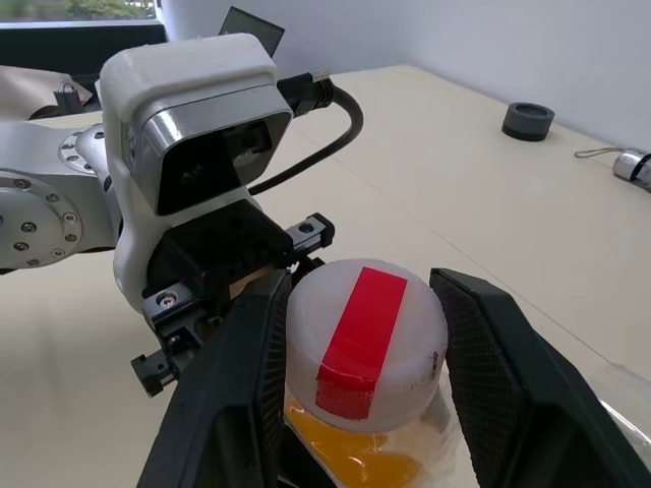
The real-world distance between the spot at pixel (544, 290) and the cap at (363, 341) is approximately 320 mm.
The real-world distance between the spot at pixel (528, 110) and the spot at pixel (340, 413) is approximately 664 mm.
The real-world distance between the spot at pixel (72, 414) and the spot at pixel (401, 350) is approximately 249 mm.
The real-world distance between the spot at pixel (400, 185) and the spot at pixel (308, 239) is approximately 340 mm.
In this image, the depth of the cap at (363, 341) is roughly 84 mm.
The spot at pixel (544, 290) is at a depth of 345 mm.
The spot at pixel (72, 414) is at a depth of 244 mm.
